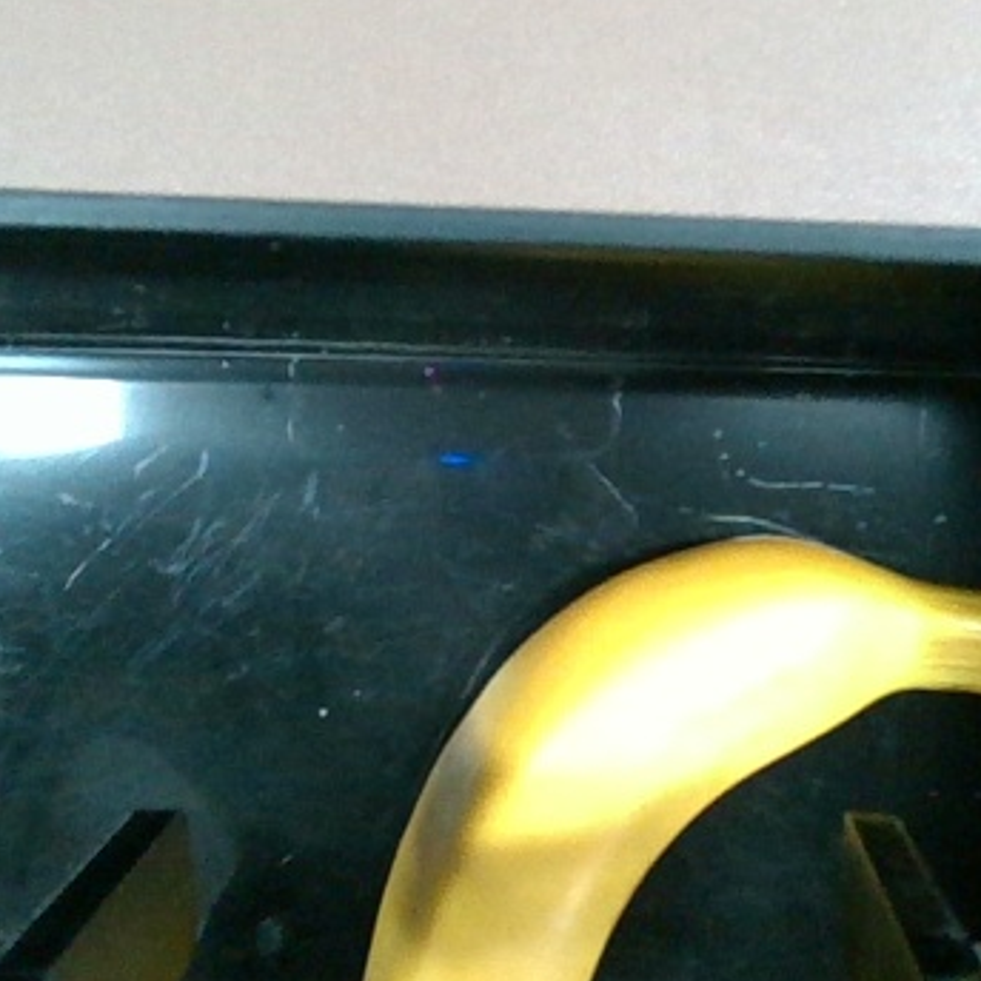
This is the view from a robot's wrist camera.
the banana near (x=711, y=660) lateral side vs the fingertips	right
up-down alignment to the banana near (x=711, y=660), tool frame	up by 3.0 centimeters
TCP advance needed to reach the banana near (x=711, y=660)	1.2 centimeters
